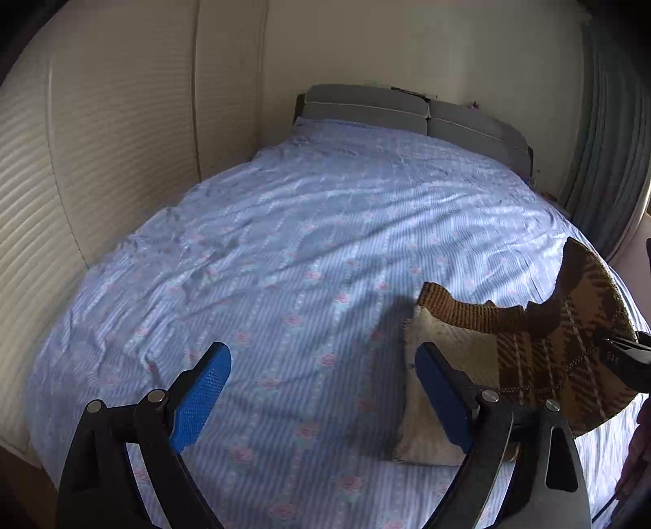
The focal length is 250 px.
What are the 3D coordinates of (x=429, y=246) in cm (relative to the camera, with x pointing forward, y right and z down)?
(44.1, 20.3, -5.6)

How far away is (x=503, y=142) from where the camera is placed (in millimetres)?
1301

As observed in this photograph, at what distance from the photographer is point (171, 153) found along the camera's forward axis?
3.502 feet

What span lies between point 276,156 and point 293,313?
823 mm

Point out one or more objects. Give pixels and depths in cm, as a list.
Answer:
- brown-and-cream plaid knit sweater (529, 358): 22.9 cm

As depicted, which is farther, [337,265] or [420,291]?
[337,265]

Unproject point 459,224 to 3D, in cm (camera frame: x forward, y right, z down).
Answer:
(52.9, 32.9, -12.5)

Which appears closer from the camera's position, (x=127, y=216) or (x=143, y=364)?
(x=143, y=364)

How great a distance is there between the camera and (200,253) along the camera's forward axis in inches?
16.00

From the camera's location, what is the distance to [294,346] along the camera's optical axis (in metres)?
0.28

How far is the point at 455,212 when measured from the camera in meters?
0.58

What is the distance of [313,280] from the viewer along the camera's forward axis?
0.36 m

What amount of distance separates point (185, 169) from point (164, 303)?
1260 millimetres

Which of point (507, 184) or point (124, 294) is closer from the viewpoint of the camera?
point (124, 294)

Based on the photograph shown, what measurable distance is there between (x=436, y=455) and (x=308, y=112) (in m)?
1.92

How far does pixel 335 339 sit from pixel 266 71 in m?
2.31

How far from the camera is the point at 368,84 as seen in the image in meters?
1.54

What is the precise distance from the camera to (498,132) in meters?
1.30
